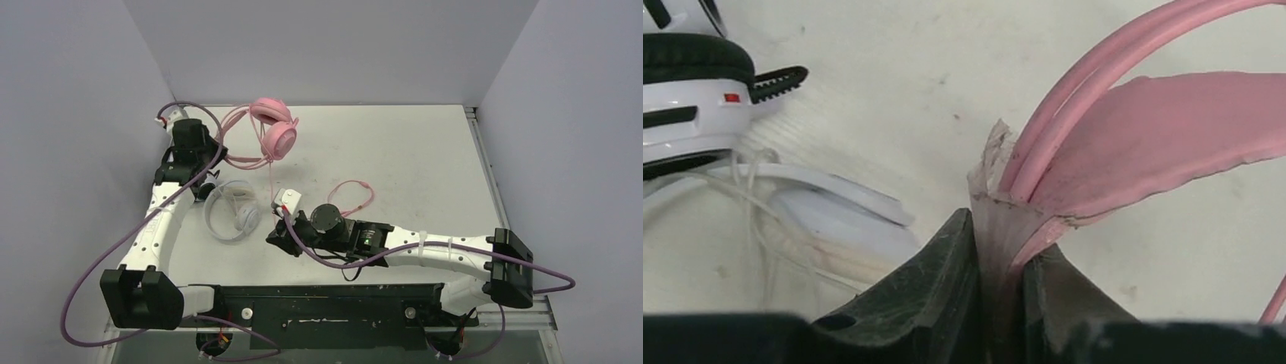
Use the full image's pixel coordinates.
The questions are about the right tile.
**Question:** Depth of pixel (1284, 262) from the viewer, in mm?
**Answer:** roughly 523 millimetres

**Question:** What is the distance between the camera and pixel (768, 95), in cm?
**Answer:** roughly 27.9 centimetres

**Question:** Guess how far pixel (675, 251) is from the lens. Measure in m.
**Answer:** roughly 0.320 metres

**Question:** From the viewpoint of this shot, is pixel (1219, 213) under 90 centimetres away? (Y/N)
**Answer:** Y

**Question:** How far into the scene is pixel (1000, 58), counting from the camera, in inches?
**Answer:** roughly 15.6 inches

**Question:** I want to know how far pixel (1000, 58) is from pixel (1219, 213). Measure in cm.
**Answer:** roughly 26.3 centimetres

